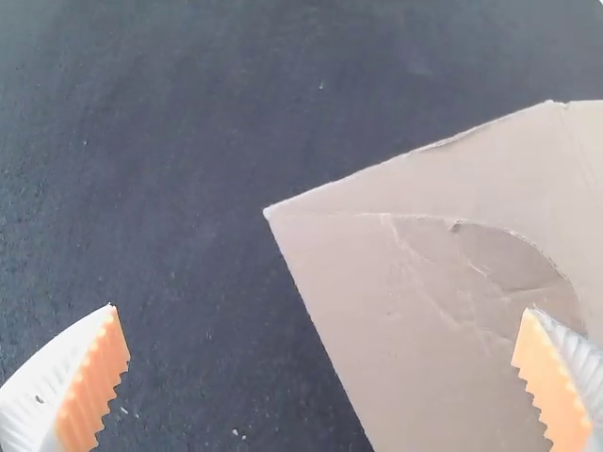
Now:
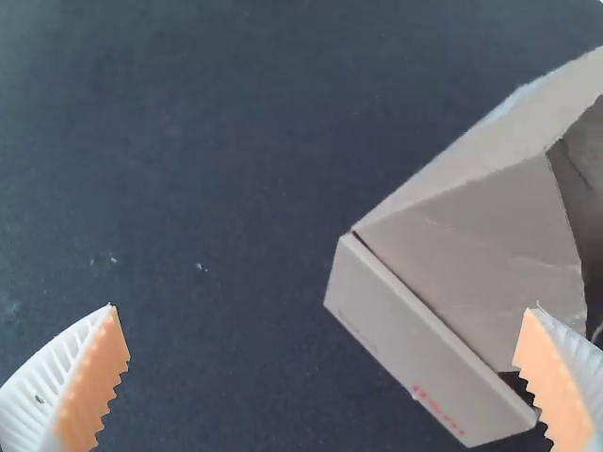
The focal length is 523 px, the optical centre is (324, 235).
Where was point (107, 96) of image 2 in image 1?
[106, 148]
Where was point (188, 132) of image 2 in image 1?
[214, 224]
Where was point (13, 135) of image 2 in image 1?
out of view
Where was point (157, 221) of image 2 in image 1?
[174, 354]
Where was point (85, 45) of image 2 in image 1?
[80, 61]
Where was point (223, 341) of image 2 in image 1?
out of view
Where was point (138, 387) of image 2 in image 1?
out of view
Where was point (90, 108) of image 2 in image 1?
[82, 163]
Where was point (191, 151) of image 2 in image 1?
[218, 254]
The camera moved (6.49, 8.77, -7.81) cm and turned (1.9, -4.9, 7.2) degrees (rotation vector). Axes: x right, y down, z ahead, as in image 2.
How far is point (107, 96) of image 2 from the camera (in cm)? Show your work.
Match in image 1: (106, 148)
Lens distortion: too large to triangulate
Depth ≈ 38.6 cm
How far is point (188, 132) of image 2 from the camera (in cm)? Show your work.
Match in image 1: (214, 224)
Lens distortion: too large to triangulate
Depth ≈ 37.5 cm
